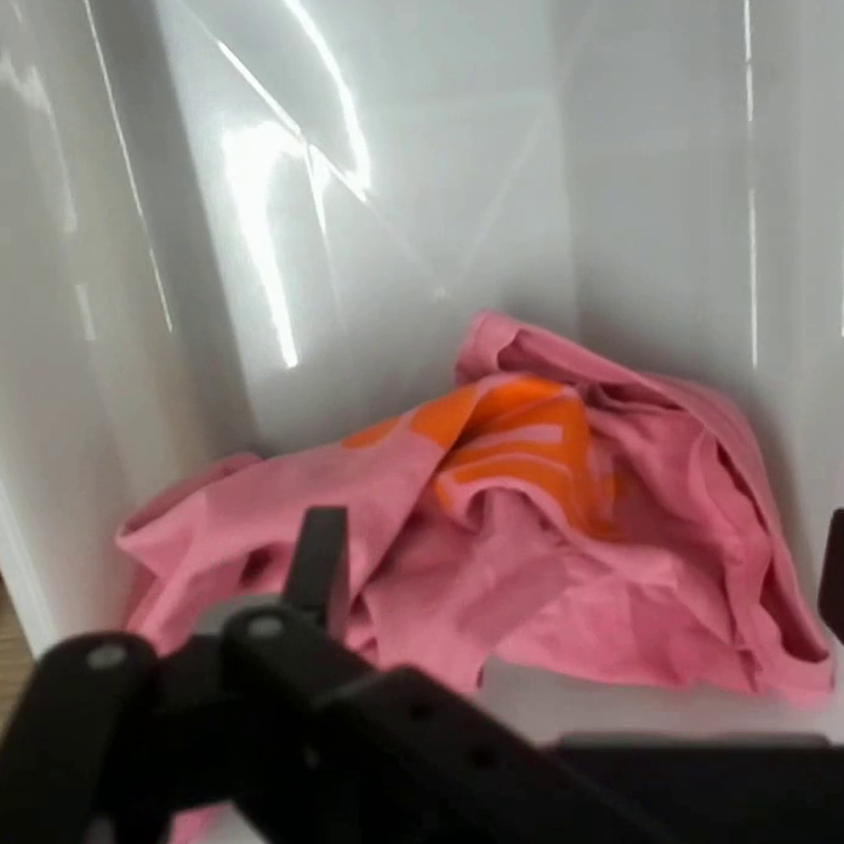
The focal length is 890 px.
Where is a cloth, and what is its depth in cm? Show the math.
Location: (566, 542)
Endpoints: (169, 489), (776, 513)
Size in the image = sqrt((776 - 169)^2 + (513 - 489)^2) = 607 px
Physical size ≈ 20.9 cm
Depth = focal length * physical size / size in the image = 890 * 20.9 / 607 = 30.6 cm
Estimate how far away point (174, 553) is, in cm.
28.1
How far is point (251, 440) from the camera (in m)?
0.363
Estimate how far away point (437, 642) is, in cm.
26.7
